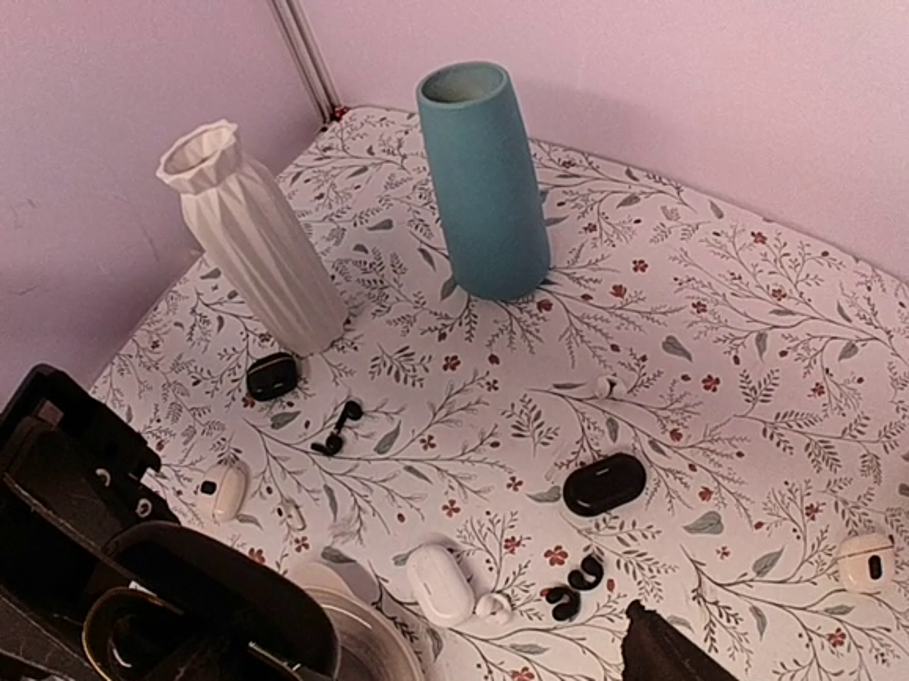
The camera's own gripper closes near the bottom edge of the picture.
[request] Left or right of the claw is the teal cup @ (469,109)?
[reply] right
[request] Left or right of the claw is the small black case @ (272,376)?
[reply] left
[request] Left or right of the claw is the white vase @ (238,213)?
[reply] left
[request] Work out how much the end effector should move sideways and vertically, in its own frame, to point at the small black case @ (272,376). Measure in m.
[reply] left: 0.14m; down: 0.13m
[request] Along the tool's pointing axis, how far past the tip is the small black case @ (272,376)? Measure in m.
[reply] 0.40m
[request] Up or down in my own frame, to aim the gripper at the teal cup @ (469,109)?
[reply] up
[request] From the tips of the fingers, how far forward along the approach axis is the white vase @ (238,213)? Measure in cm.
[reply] 33cm
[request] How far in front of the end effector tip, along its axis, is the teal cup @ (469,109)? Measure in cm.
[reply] 32cm
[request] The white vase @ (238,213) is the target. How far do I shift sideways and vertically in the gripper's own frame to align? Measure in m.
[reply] left: 0.14m; up: 0.04m
